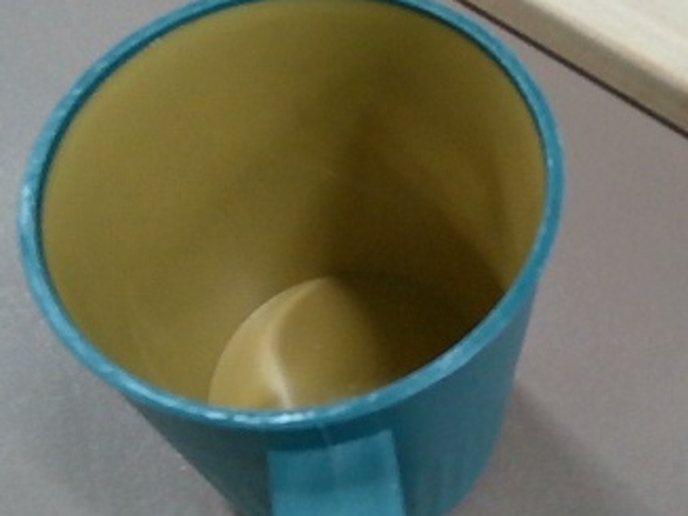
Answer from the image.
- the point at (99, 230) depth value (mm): 146
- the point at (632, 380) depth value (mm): 209
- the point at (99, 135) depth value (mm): 142
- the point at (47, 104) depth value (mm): 276
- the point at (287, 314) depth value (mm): 213
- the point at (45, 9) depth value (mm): 301
